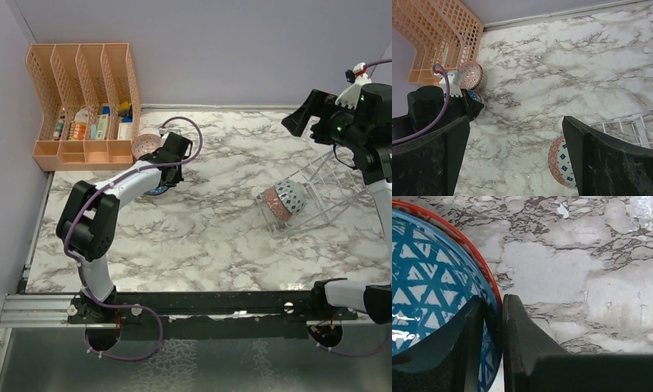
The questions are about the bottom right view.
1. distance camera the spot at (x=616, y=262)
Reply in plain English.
In camera coordinates, the spot at (x=616, y=262) has a depth of 20.1cm.
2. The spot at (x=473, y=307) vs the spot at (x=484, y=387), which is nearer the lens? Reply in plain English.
Looking at the spot at (x=473, y=307) and the spot at (x=484, y=387), what sits nearer the lens is the spot at (x=473, y=307).
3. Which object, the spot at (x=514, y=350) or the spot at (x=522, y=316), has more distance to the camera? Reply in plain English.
Between the spot at (x=514, y=350) and the spot at (x=522, y=316), the one lying at greater depth is the spot at (x=522, y=316).
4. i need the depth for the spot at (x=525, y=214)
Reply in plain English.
Measured from the camera, the spot at (x=525, y=214) is 19.0cm away.
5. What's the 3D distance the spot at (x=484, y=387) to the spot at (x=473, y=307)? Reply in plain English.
The direct distance between the spot at (x=484, y=387) and the spot at (x=473, y=307) works out to 4.5cm.
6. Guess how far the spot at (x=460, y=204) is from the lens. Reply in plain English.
Judging by eye, the spot at (x=460, y=204) is 18.7cm from the camera.
